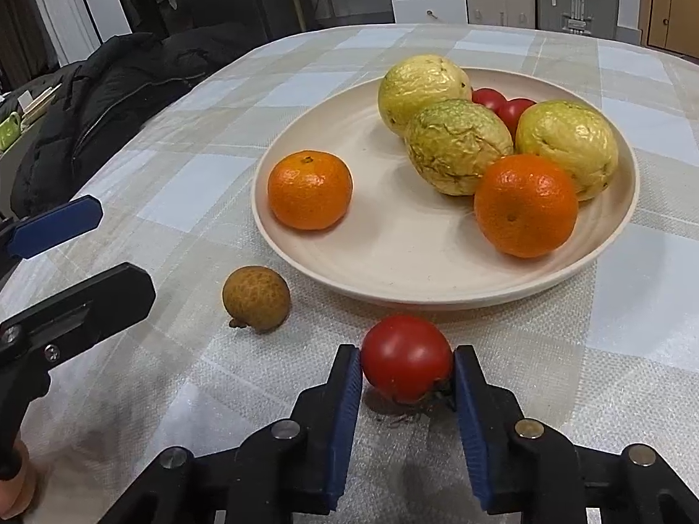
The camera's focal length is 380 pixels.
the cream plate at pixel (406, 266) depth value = 176 mm
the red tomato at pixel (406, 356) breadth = 29 mm
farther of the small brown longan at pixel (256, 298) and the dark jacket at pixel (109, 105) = the dark jacket
